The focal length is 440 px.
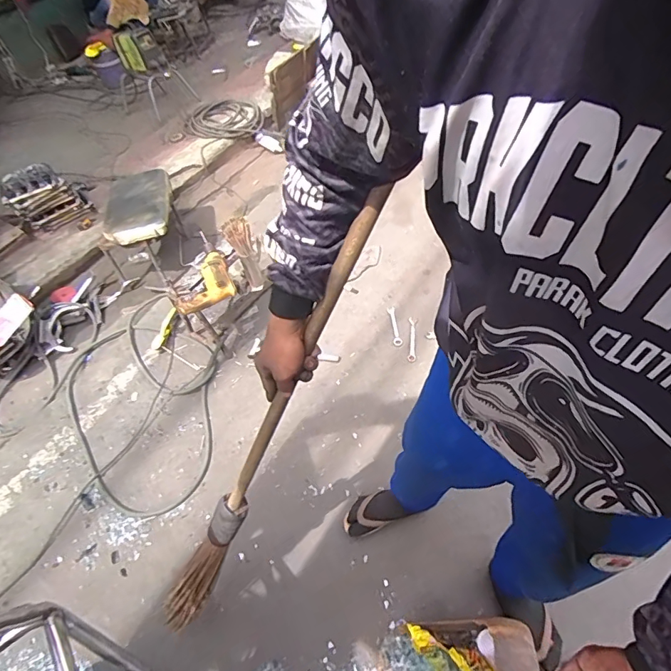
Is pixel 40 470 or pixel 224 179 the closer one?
pixel 40 470

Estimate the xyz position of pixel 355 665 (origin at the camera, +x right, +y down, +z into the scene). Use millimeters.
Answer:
(43, 729, 979)

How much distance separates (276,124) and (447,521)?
7.381ft

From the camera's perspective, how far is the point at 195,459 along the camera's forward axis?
132.9 centimetres

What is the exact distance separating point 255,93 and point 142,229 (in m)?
1.364

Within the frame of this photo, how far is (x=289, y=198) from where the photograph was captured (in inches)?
17.59

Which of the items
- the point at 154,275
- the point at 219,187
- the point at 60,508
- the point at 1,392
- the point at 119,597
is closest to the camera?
the point at 119,597

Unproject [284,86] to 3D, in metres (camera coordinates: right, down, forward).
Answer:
(-0.284, -1.389, 2.473)

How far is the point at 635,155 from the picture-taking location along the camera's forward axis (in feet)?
0.525

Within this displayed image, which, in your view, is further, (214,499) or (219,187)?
(219,187)

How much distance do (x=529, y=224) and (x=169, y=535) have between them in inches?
50.09

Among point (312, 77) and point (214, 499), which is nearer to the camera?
point (214, 499)

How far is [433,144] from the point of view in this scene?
22.1cm

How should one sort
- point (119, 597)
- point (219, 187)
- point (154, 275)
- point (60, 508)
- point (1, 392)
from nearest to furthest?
point (119, 597) → point (60, 508) → point (1, 392) → point (154, 275) → point (219, 187)

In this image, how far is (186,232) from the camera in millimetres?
2085

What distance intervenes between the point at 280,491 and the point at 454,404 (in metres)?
0.927

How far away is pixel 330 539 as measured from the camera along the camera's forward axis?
45.41 inches

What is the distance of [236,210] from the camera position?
221.9 centimetres

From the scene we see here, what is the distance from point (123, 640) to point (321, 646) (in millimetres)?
460

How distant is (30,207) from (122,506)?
137.8cm

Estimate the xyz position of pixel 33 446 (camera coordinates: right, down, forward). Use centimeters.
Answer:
(-94.0, 34.5, 138.0)

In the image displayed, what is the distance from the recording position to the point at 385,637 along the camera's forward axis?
100.3 cm

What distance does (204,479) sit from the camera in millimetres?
1281
